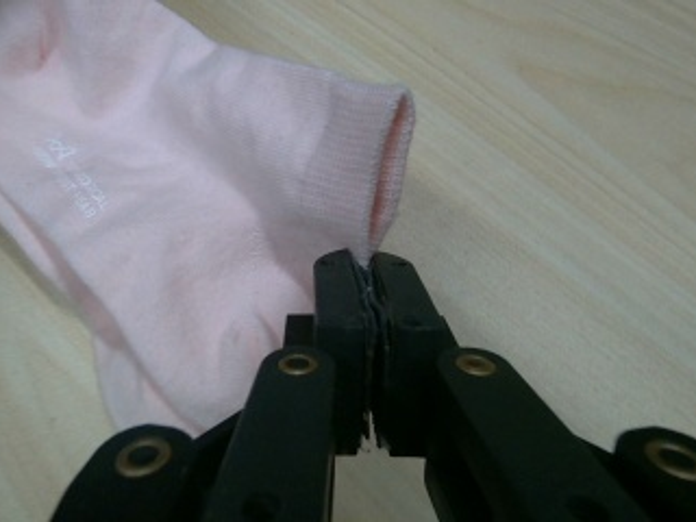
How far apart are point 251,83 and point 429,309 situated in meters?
0.09

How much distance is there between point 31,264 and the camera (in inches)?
5.44

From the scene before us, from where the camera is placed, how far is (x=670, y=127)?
157mm

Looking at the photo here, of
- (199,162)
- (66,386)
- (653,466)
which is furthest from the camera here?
(199,162)

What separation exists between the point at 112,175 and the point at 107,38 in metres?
0.06

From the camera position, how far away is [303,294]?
0.424 feet

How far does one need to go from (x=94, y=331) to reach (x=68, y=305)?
0.01 m

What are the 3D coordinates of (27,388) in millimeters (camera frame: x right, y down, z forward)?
(-91, 36, 129)

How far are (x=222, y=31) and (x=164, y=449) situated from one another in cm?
16.2

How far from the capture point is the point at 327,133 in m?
0.11

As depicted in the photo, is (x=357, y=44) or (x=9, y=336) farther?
(x=357, y=44)

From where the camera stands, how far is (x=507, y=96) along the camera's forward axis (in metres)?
0.16

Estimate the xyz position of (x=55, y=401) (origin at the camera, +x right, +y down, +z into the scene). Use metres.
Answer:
(-0.082, 0.040, 0.127)

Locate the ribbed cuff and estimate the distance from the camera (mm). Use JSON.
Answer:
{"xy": [353, 164], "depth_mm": 104}

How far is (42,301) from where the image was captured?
0.449 feet

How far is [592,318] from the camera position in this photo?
0.14m

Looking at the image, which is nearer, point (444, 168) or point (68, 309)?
point (68, 309)

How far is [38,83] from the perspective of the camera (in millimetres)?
161
